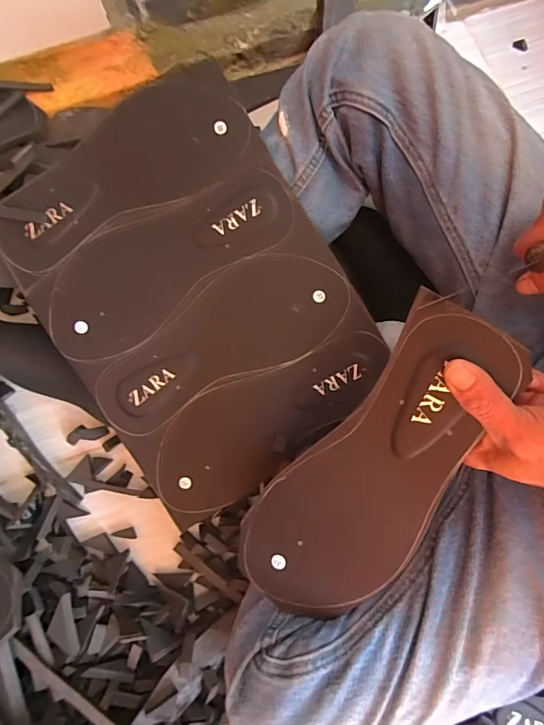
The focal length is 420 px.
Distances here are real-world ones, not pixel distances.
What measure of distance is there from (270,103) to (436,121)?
28.1 cm

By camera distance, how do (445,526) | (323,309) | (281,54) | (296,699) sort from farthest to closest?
1. (281,54)
2. (323,309)
3. (445,526)
4. (296,699)

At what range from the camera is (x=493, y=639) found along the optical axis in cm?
28.9

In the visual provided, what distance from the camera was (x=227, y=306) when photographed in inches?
15.22

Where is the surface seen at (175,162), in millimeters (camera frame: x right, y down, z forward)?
(-85, -181, 378)

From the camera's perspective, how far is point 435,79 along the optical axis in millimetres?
316

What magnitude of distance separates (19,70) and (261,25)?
0.294 meters

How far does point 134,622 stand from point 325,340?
310mm

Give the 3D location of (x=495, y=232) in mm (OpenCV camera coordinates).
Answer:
(191, -111, 335)

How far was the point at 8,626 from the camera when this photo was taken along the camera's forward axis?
362 millimetres

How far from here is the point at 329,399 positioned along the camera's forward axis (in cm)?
38.2

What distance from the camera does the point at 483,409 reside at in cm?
23.6

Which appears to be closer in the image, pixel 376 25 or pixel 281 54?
pixel 376 25

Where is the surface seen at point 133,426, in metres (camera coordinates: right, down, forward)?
(-0.126, 0.058, 0.400)

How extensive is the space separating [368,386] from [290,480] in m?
0.120

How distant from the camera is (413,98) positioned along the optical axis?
32.3cm

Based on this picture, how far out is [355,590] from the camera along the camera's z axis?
294 millimetres

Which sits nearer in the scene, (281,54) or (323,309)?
(323,309)

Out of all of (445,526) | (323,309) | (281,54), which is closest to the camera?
(445,526)

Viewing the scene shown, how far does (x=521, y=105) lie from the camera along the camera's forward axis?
0.521m

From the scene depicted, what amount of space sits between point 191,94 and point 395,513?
0.382 m

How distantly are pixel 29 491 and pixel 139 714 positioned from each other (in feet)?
0.759
